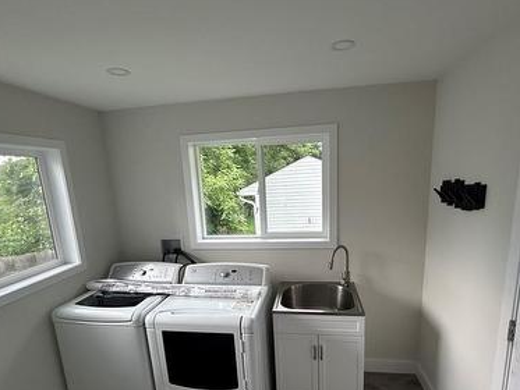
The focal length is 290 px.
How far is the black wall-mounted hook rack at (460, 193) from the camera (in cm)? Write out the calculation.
Endpoints: (433, 190), (486, 198)
Actual size ≈ 29.7 cm
Size in pixels = √((486 - 433)² + (198 - 190)²) = 54 px
Depth = focal length × actual size / size in pixels = 290 × 29.7 / 54 = 159.5 cm
